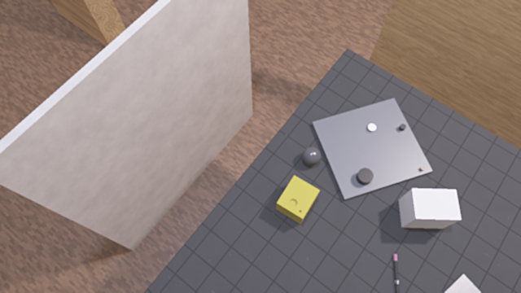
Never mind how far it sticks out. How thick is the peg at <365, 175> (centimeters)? 3
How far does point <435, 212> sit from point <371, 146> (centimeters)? 19
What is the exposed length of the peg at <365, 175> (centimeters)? 2
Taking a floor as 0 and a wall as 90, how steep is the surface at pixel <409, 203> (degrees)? 90
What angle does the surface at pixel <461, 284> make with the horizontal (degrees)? 0
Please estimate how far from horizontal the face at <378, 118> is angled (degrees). 0
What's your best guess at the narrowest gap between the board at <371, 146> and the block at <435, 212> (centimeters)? 3
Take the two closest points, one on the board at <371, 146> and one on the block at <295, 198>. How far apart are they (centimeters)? 5
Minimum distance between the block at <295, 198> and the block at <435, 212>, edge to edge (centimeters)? 17
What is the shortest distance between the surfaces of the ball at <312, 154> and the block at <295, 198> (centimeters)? 5
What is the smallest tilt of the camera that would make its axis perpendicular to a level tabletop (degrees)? 23
